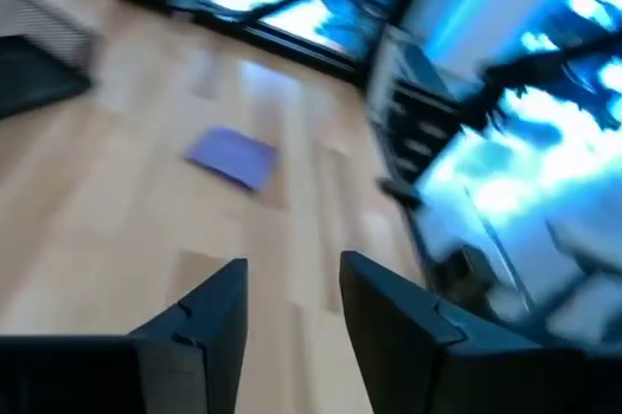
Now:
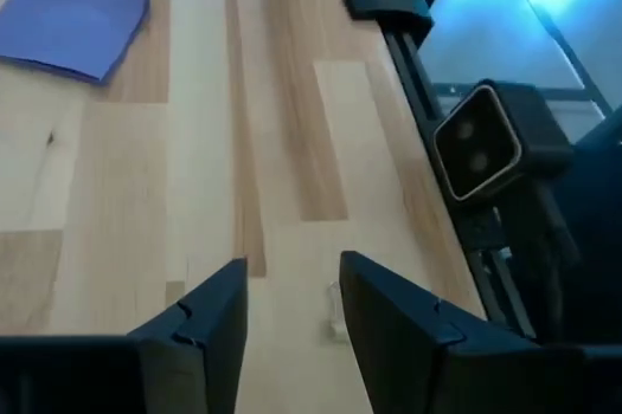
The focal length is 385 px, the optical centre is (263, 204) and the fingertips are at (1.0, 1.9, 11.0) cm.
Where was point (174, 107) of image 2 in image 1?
[292, 216]
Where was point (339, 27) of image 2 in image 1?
[373, 194]
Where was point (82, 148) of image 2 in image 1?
[245, 223]
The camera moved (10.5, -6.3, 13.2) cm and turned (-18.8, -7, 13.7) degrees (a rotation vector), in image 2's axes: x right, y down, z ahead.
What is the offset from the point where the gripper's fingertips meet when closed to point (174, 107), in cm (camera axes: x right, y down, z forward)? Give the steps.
In image 1: (292, 216)
Lens distortion: small
Corrected for the turn = (292, 216) rotated by (18.8, 7, -13.7) degrees = (329, 73)
Disparity in x = 329 − 174 = 155 px
Pixels from centre = 329 − 263 = 66 px
Depth = (focal length × move right − pixels from centre × move ahead) / disparity = (385 × 10.5 − 66 × 13.2) / 155 = (4042.5 − 871.2) / 155 = 3171.3 / 155 = 20.5 cm
Right of the camera = (x − centre x) × depth / focal length = (174 − 263) × 20.5 / 385 = -4.7 cm
Down from the camera = (y − centre y) × depth / focal length = (107 − 204) × 20.5 / 385 = -5.2 cm
From the fingertips = (right, down, depth) − fingertips = (-4.7, -5.2, 20.5) − (1.0, 1.9, 11.0) = (-5.7, -7.1, 9.5) cm
Between the fingers? no
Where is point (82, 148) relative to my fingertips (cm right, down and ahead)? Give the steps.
In image 1: (245, 223)
Lens distortion: small
Corrected for the turn = (245, 223) rotated by (18.8, 7, -13.7) degrees = (282, 93)
Disparity in x = 282 − 82 = 200 px
Pixels from centre = 282 − 263 = 19 px
Depth = (focal length × move right − pixels from centre × move ahead) / disparity = (385 × 10.5 − 19 × 13.2) / 200 = (4042.5 − 250.8) / 200 = 3791.7 / 200 = 19.0 cm
Right of the camera = (x − centre x) × depth / focal length = (82 − 263) × 19.0 / 385 = -8.9 cm
Down from the camera = (y − centre y) × depth / focal length = (148 − 204) × 19.0 / 385 = -2.8 cm
From the fingertips = (right, down, depth) − fingertips = (-8.9, -2.8, 19.0) − (1.0, 1.9, 11.0) = (-9.9, -4.7, 8.0) cm
Between the fingers? no
